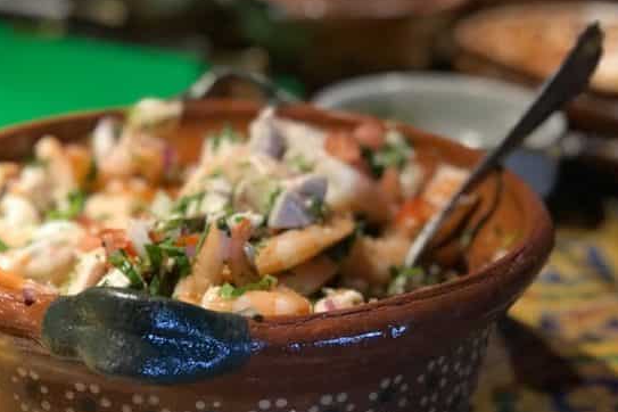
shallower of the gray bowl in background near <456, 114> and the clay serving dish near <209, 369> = the clay serving dish
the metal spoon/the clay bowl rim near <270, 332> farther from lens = the metal spoon
